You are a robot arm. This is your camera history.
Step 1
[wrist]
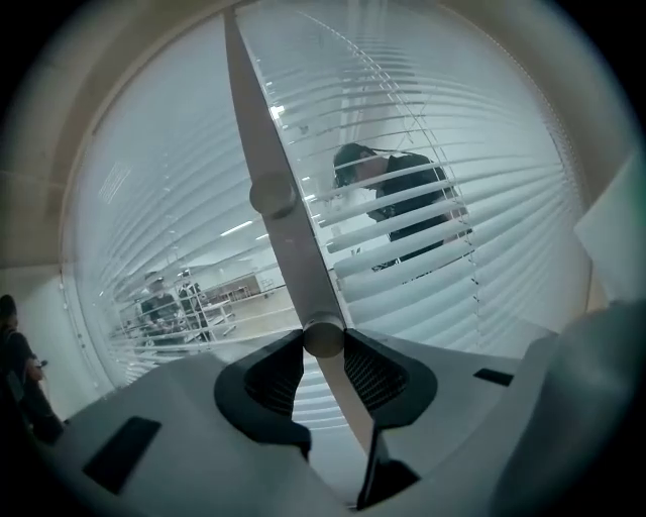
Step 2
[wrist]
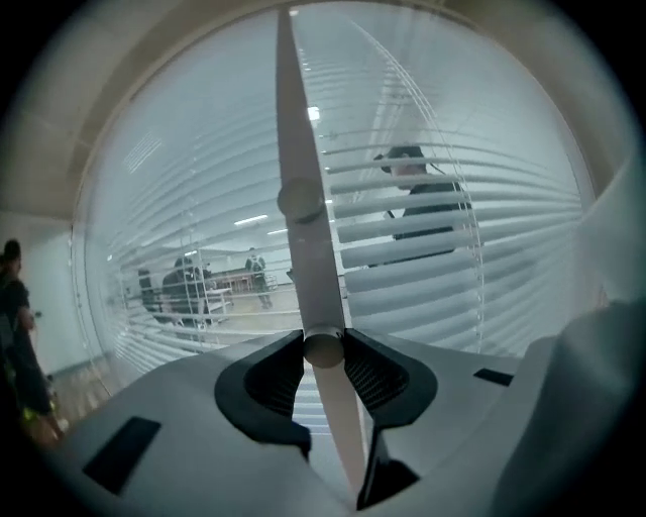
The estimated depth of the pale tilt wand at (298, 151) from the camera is five inches.
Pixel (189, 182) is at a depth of six inches.
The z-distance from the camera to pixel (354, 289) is five inches.
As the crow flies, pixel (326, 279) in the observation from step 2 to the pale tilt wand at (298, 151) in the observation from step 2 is four inches.
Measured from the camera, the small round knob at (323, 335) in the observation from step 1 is four inches away.
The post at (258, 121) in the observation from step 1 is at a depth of four inches.
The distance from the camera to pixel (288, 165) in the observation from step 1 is five inches.
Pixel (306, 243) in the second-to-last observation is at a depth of four inches.
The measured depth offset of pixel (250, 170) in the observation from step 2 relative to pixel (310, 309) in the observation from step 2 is one inch.
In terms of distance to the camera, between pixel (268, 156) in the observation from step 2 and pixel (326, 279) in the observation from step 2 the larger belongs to pixel (268, 156) in the observation from step 2.
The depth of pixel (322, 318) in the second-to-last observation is four inches.
